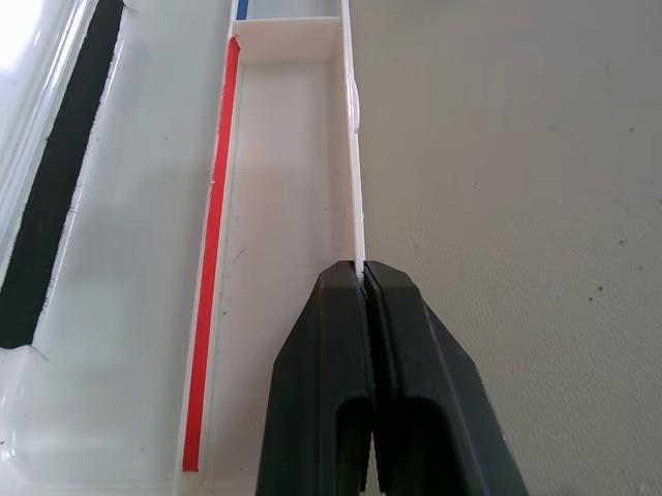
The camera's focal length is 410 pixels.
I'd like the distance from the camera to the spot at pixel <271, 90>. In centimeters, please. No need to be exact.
13 cm

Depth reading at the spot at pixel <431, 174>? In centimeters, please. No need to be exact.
12 cm

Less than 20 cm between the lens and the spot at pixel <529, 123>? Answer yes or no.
Yes

